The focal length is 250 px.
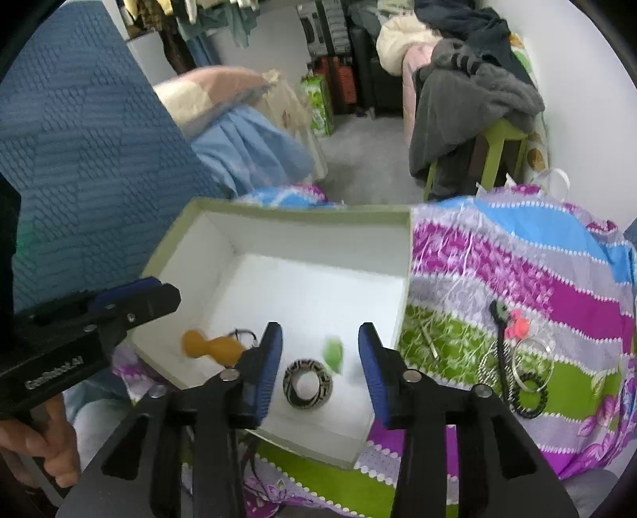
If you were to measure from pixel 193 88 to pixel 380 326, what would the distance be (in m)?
0.456

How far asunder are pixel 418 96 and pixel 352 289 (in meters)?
0.757

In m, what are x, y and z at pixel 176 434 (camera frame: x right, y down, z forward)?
(-0.044, 0.053, 0.053)

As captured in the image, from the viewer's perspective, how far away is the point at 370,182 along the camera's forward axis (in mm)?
992

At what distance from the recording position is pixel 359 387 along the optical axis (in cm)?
21.0

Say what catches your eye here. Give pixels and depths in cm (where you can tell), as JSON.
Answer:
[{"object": "cloth", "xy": [518, 255], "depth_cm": 22.6}, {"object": "pink charm", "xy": [518, 323], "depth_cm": 19.3}, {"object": "black-and-white patterned ring", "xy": [307, 383]}]

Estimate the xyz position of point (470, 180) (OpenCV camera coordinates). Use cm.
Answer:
(65.8, -36.4, 85.3)

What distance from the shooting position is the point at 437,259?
25.7cm

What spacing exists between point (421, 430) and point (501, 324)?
229mm

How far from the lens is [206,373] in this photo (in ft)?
0.805

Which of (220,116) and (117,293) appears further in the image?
(220,116)

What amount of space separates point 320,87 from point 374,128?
40.7 centimetres

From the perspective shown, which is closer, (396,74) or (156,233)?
(156,233)

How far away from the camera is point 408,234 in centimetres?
17.2

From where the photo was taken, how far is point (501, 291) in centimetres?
22.4

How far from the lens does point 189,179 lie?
11.91 inches

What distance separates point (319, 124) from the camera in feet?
4.004

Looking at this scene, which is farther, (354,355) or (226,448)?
(354,355)
